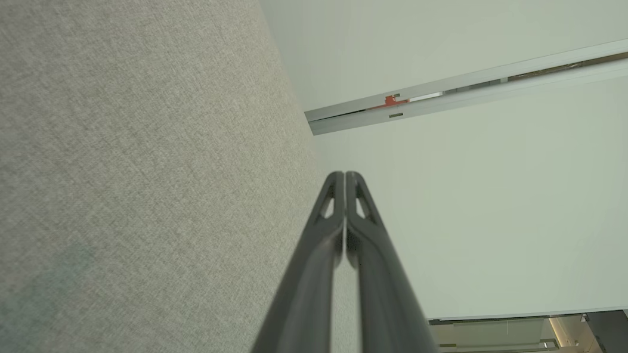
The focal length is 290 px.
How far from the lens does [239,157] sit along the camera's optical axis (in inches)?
10.00

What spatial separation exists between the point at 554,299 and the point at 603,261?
0.242m

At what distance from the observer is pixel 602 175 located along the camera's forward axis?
70.4cm

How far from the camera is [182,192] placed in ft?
0.635

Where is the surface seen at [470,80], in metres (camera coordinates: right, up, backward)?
(0.359, 0.220, -0.630)

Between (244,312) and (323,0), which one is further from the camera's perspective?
(323,0)

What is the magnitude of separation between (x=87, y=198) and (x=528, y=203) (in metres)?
0.987

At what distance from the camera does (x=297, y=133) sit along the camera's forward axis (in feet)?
1.294

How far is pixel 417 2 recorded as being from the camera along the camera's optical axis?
563 millimetres

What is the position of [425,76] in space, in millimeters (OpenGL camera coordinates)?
(260, 233, -648)

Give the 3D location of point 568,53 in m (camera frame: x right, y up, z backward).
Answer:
(0.544, 0.264, -0.556)

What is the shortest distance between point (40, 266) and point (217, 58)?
188mm

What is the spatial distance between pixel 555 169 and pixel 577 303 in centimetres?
68.6

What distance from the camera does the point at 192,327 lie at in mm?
189

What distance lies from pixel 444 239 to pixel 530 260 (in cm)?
31.1

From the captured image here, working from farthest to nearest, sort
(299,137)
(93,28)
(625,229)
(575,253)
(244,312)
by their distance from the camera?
(575,253)
(625,229)
(299,137)
(244,312)
(93,28)

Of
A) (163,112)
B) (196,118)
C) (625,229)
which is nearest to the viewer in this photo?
(163,112)

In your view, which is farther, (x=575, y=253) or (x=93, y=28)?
(x=575, y=253)

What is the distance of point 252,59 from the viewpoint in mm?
306

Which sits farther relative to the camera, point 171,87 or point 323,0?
point 323,0

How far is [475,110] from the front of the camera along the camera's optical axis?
67.2 centimetres

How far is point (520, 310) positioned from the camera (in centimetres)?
107.9

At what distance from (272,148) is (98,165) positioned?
0.587 feet
